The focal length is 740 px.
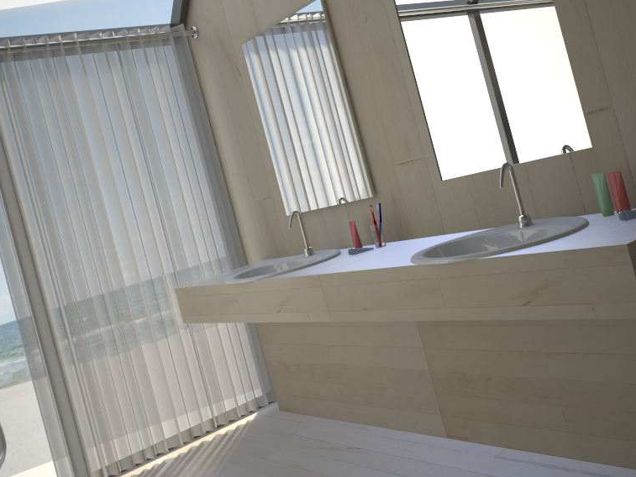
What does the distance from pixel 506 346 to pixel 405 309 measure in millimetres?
473

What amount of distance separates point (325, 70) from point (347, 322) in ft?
3.62

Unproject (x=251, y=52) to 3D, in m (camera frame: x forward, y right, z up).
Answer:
(3.55, -0.32, 0.90)

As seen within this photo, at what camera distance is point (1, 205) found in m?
3.27

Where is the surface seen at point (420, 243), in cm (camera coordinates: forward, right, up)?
(283, 39, -2)

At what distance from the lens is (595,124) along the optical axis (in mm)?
2282

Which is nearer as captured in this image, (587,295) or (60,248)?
(587,295)

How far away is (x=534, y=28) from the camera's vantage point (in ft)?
7.73

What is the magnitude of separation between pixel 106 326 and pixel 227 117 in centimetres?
123

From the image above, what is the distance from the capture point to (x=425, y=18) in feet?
8.84

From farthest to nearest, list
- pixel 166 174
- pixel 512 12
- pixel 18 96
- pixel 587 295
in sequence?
pixel 166 174 → pixel 18 96 → pixel 512 12 → pixel 587 295

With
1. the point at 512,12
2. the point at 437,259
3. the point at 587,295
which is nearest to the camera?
the point at 587,295

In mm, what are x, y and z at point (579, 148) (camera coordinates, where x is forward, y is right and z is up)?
(2351, 826, 286)

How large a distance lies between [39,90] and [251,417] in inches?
77.3

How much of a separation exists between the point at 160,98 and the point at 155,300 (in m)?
1.04

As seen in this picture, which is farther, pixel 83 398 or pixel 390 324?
pixel 83 398

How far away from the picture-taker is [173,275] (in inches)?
147

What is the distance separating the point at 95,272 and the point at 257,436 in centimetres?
110

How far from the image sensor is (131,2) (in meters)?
13.6

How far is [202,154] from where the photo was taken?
388cm

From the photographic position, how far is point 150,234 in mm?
3689

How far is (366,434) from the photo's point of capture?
10.7 ft

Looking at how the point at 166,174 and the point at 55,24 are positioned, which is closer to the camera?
the point at 166,174
